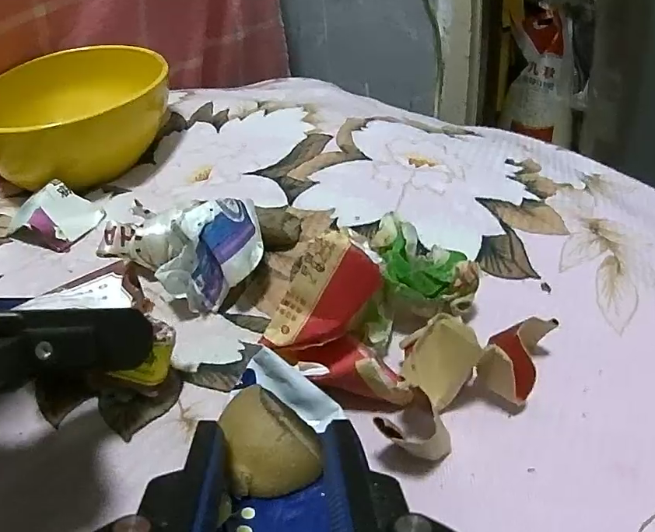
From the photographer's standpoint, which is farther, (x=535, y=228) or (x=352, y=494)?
(x=535, y=228)

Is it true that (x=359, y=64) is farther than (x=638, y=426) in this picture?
Yes

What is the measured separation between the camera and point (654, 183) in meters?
0.877

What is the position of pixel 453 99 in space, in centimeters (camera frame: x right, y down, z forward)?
(18.3, -23.9, 63.9)

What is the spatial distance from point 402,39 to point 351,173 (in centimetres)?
46.6

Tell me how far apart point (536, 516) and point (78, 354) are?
5.14 inches

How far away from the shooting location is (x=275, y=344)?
0.154m

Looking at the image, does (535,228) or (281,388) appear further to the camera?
(535,228)

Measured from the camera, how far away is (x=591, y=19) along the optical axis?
3.771 ft

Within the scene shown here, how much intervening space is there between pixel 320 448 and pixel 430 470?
33 millimetres

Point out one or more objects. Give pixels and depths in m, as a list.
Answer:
- green scrap (414, 264): 0.160 m

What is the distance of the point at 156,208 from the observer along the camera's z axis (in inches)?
9.84

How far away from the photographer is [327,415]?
126 millimetres

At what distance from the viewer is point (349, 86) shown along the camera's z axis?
67.6cm

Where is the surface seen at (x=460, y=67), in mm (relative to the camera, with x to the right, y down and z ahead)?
(189, -277, 608)

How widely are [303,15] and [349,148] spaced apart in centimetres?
48.4

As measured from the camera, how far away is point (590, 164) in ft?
0.846

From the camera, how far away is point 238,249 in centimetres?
18.3
